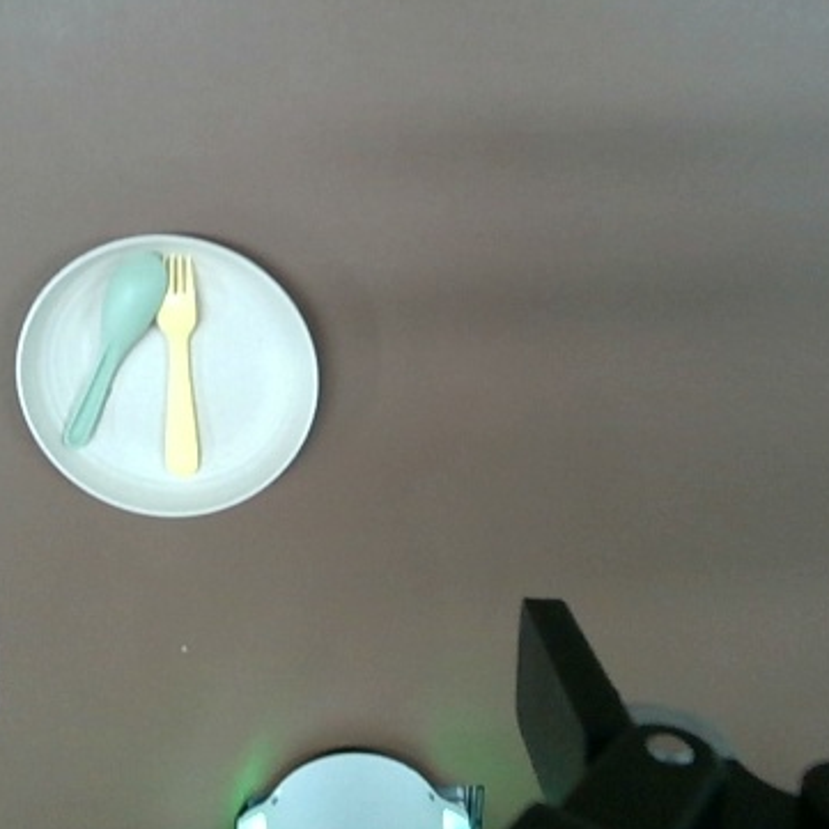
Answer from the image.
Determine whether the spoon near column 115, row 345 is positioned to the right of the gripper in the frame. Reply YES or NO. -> NO.
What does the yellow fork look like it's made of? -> Plastic
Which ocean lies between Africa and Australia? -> The Indian Ocean
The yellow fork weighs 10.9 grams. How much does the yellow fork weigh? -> 10.9 grams
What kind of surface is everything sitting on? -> A plain brownish-grey flat surface
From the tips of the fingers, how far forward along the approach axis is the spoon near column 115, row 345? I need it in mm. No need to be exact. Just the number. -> 428
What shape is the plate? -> The plate is round.
